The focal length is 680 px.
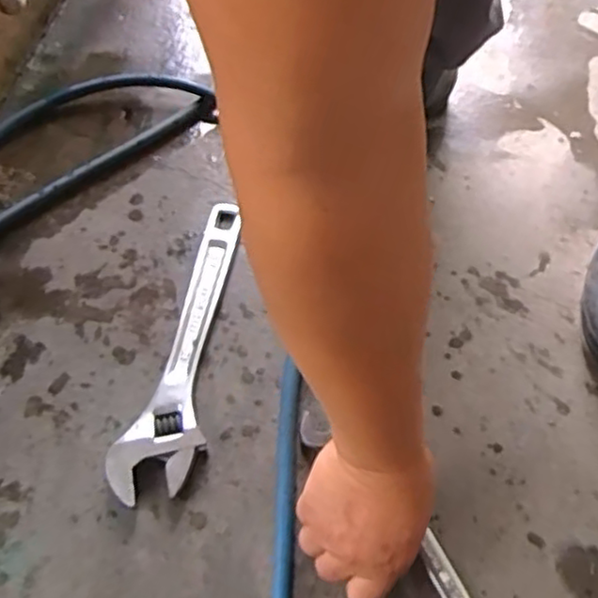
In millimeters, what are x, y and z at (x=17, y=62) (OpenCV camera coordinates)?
(-324, -273, 791)

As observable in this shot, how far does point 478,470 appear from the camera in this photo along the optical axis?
563 mm

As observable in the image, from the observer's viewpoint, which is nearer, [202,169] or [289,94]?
[289,94]

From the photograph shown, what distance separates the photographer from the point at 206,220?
2.254 ft

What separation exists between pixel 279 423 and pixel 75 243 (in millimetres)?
280

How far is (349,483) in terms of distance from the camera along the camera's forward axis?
0.456 meters

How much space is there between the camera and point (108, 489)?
21.94 inches

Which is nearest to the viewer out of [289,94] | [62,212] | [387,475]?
[289,94]

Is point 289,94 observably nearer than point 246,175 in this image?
Yes

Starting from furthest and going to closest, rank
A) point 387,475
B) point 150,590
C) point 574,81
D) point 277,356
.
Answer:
point 574,81 > point 277,356 > point 150,590 > point 387,475

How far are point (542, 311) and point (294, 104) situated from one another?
474 millimetres

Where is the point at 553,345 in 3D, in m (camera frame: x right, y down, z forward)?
(0.233, 0.042, 0.617)

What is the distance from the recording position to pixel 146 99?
78.8cm

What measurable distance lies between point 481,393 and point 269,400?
18.4 cm

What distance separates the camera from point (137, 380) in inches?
23.78

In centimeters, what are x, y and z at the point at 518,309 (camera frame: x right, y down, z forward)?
(20.8, 1.0, 63.9)

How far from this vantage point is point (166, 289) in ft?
2.136

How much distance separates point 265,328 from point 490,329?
208 millimetres

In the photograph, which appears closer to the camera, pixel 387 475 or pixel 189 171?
pixel 387 475

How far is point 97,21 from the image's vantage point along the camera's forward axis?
86.3 centimetres

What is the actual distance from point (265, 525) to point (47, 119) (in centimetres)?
49.9

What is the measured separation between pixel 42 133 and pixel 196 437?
40.0cm

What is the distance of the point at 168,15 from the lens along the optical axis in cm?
86.3
